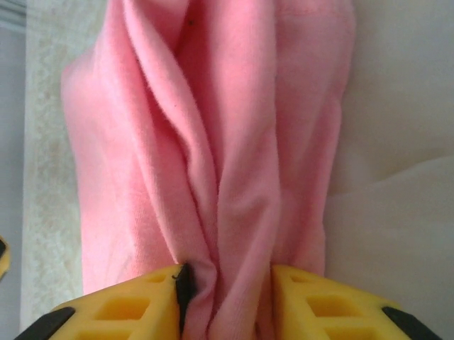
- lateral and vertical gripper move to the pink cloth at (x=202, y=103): left 1 cm and up 5 cm
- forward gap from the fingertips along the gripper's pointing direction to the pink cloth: 4 cm
